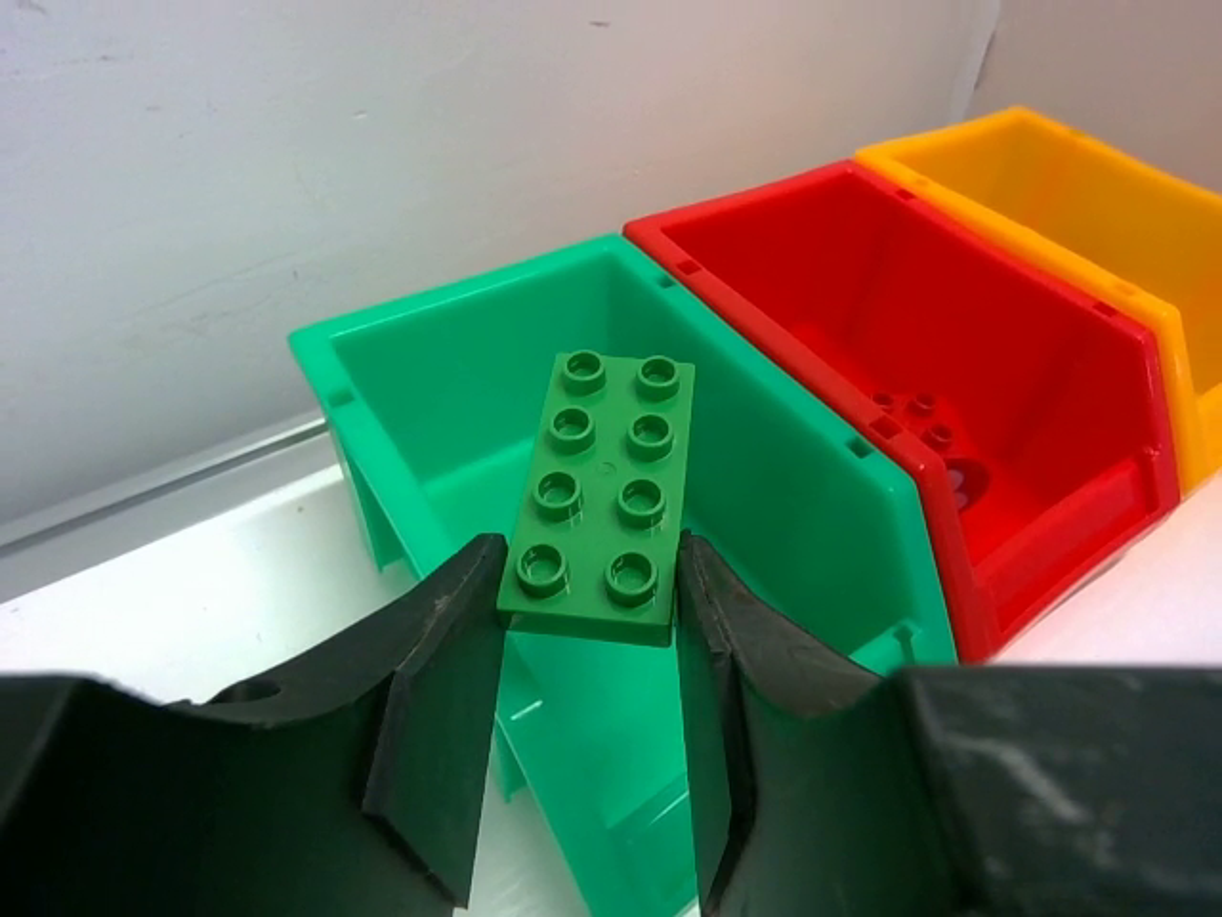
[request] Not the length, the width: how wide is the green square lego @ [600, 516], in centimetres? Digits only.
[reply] 2.9
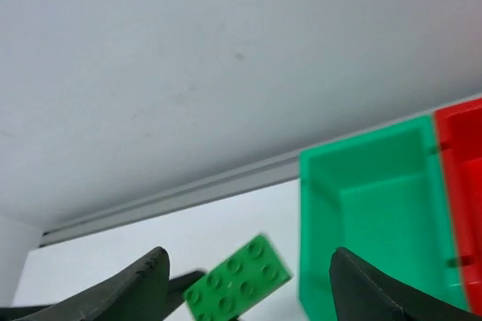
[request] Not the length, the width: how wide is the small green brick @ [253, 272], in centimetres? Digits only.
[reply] 3.1
